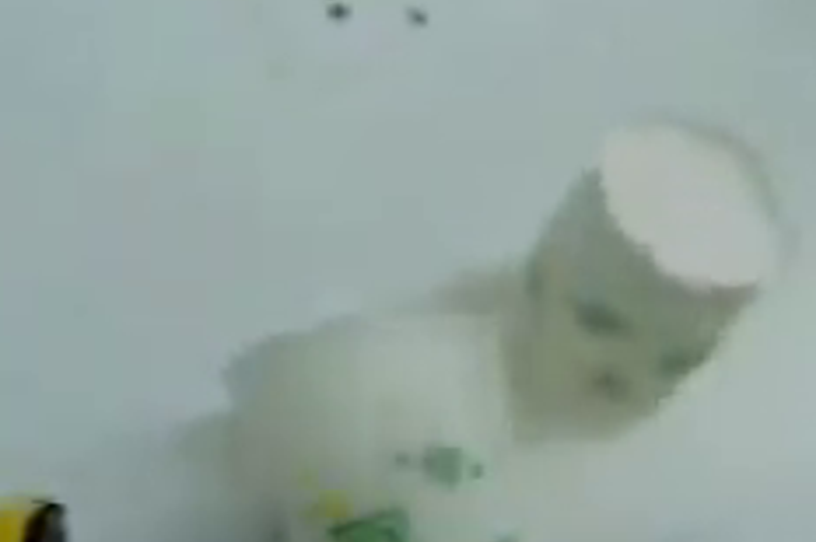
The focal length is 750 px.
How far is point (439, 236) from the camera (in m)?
0.25
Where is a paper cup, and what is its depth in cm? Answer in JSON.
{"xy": [660, 246], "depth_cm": 16.2}
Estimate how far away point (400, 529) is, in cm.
13.9
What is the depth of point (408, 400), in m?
0.15
